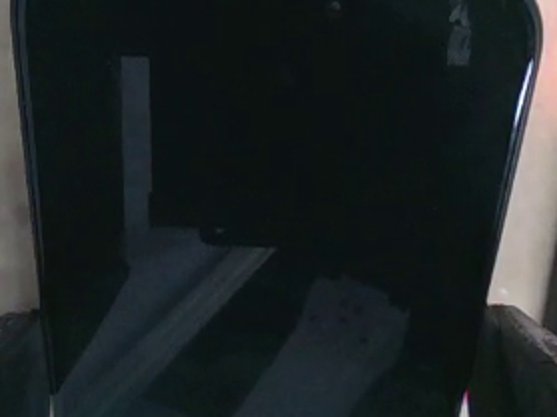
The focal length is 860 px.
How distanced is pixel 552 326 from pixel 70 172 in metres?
0.124

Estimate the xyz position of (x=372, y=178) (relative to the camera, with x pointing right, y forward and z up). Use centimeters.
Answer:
(1.4, 12.8, 0.5)

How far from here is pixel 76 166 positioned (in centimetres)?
12.7

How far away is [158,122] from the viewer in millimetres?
124

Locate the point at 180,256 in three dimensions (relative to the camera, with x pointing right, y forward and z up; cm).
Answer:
(-1.5, 13.5, -0.7)

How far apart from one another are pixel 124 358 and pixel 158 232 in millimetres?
25

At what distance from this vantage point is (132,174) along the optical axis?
12.8 cm

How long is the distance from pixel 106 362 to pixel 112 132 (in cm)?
4.2

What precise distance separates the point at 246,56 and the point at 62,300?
0.051 metres

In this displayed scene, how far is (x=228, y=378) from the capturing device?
0.146m

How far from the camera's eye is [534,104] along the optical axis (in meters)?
0.172

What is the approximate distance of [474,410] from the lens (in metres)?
0.154

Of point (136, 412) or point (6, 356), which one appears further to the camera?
point (136, 412)

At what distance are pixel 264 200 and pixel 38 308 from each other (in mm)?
42

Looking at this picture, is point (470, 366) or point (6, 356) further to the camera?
point (470, 366)

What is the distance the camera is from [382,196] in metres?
0.129

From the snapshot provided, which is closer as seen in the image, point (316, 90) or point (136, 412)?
point (316, 90)

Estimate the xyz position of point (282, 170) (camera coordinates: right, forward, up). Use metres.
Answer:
(0.001, 0.127, 0.006)

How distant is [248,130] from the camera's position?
124mm

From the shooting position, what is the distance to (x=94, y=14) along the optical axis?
4.57 inches
